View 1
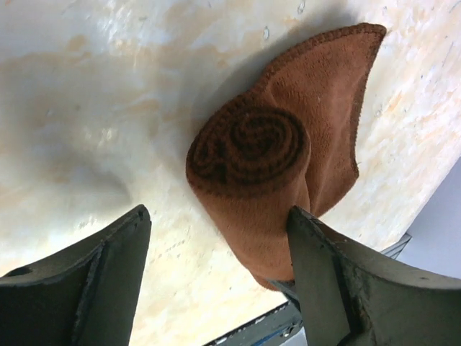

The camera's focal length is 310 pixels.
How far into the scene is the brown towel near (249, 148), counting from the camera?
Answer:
5.7 inches
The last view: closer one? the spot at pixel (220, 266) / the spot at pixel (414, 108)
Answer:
The spot at pixel (220, 266)
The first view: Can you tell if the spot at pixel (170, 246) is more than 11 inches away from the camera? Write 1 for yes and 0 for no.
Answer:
0
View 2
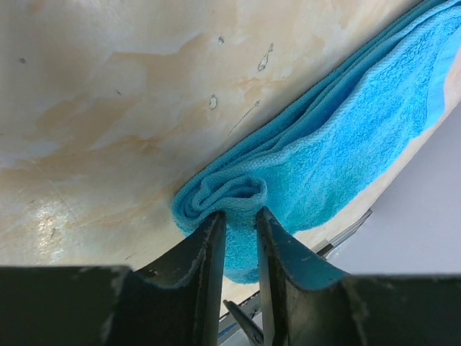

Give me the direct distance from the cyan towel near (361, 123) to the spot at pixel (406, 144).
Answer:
3.4 inches
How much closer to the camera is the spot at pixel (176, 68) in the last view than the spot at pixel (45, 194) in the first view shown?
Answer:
1.3 inches
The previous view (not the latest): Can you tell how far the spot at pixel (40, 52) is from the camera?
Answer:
3.8 inches
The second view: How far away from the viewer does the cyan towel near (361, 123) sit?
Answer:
7.1 inches
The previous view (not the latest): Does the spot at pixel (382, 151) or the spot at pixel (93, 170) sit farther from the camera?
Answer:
The spot at pixel (382, 151)
